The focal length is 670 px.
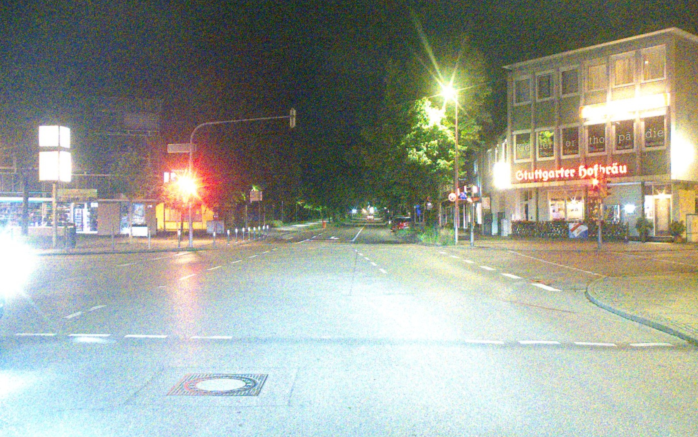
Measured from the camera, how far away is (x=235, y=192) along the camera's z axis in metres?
57.9

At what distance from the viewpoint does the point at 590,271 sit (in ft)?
62.4

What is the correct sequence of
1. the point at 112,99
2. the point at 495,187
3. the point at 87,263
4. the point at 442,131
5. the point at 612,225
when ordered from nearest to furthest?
1. the point at 87,263
2. the point at 612,225
3. the point at 442,131
4. the point at 495,187
5. the point at 112,99

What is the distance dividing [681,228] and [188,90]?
42278 mm

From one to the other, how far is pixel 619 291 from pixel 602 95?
25602mm

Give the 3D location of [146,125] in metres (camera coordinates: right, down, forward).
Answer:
(-15.82, -6.89, 52.65)

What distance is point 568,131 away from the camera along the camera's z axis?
1613 inches

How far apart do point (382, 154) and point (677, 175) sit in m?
18.0

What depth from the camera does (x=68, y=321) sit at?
953 centimetres

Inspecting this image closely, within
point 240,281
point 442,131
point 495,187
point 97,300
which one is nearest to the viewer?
point 97,300

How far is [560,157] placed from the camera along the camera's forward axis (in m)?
38.1

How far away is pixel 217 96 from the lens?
199 feet

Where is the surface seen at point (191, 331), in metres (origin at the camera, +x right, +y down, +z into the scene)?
(-2.09, 1.43, 8.94)

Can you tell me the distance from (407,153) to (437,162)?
1.83 m

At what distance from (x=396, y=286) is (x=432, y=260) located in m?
9.96

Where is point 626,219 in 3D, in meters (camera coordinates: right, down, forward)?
(15.57, 0.03, 37.37)

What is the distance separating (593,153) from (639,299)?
86.2 ft

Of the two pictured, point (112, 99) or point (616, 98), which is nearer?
point (616, 98)

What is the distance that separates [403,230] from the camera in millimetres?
57510

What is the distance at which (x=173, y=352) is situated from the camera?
294 inches

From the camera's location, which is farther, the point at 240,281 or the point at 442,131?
the point at 442,131

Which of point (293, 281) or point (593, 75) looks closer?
point (293, 281)

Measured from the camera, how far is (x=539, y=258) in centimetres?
2533
